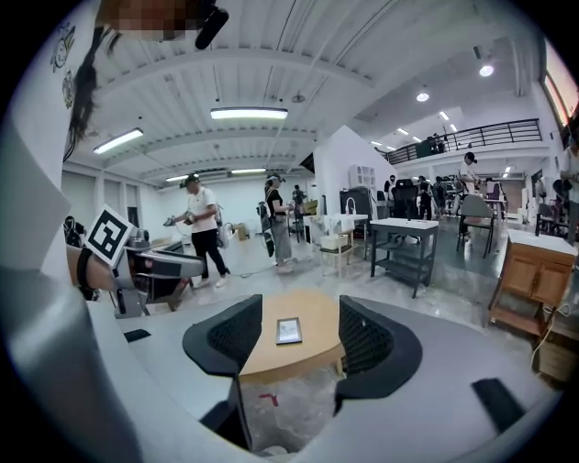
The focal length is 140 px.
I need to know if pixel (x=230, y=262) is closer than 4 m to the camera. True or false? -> true
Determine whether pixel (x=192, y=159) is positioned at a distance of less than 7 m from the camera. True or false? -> true
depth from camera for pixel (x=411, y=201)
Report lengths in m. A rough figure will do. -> roughly 2.0 m
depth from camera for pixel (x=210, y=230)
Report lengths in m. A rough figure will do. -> roughly 1.9 m
